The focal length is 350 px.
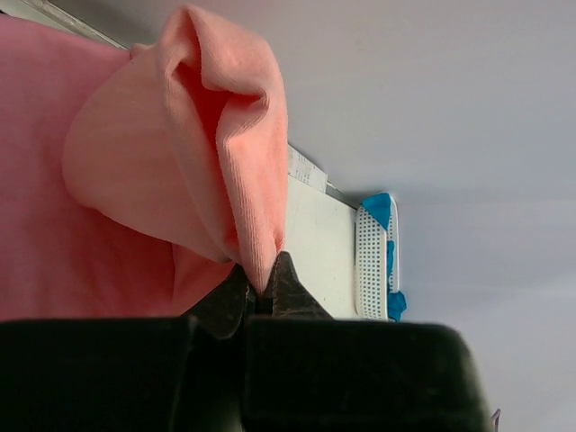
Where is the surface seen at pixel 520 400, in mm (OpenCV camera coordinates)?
(638, 483, 930)

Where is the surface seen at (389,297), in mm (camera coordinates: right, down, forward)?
(324, 234, 1057)

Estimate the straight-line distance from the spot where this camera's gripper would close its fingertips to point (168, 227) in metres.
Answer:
0.048

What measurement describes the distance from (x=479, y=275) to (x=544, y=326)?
0.643 feet

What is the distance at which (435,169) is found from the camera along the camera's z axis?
2.287 ft

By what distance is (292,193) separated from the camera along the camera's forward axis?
590 mm

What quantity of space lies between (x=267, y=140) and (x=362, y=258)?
851 mm

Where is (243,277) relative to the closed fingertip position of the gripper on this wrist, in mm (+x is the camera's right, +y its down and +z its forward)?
(-6, 1, -40)

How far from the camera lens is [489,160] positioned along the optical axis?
2.035 ft

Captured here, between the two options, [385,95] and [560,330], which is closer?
[385,95]

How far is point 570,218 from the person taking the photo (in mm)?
928

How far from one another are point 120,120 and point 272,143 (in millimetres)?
92

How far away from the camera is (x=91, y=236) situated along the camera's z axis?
201 mm

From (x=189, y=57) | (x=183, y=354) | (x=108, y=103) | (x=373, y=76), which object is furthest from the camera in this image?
(x=373, y=76)

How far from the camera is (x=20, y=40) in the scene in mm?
172

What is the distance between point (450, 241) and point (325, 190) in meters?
0.506

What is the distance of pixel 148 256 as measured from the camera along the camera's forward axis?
0.239m

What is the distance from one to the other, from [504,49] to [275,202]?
0.957 ft

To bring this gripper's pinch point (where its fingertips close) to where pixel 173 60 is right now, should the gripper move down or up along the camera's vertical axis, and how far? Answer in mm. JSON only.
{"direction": "up", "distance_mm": 65}

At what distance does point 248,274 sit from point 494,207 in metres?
1.093

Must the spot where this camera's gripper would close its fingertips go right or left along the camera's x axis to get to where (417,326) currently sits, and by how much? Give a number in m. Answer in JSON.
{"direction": "right", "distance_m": 0.019}

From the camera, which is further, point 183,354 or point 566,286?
point 566,286

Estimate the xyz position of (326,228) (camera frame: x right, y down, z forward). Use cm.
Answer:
(9.5, 1.8, 74.6)

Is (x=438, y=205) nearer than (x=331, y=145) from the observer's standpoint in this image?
No

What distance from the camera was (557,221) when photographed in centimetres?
93.9

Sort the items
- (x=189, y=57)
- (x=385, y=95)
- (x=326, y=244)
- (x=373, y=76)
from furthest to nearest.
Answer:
(x=326, y=244), (x=385, y=95), (x=373, y=76), (x=189, y=57)

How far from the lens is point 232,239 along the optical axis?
0.124 m
